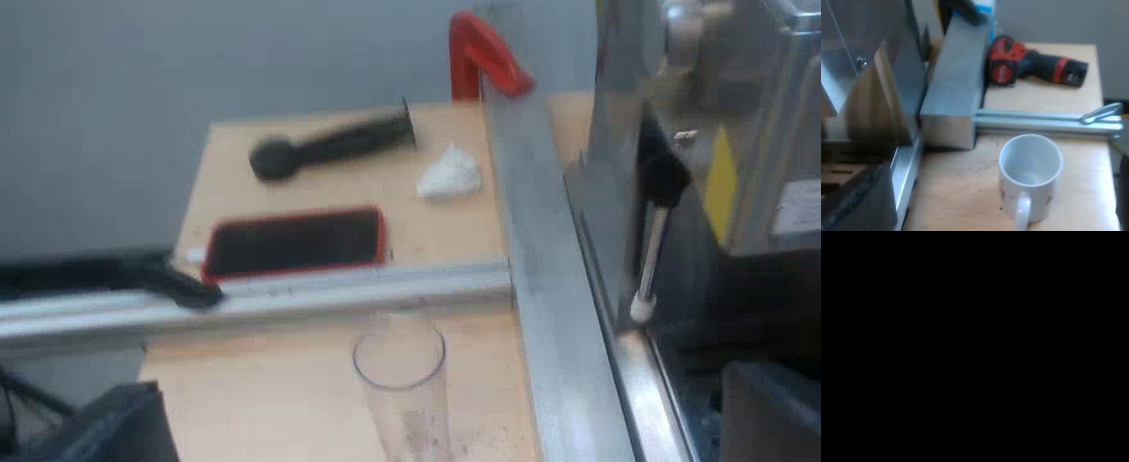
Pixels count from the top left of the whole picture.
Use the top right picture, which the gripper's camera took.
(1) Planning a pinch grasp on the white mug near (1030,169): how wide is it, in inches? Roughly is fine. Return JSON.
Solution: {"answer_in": 3}
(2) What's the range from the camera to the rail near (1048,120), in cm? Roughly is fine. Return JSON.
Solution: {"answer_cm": 57}
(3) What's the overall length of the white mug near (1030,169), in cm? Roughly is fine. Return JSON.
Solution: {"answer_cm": 12}
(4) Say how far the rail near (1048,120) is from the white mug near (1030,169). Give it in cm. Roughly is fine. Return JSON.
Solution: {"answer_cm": 11}
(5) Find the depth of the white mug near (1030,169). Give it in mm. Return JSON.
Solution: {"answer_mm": 489}
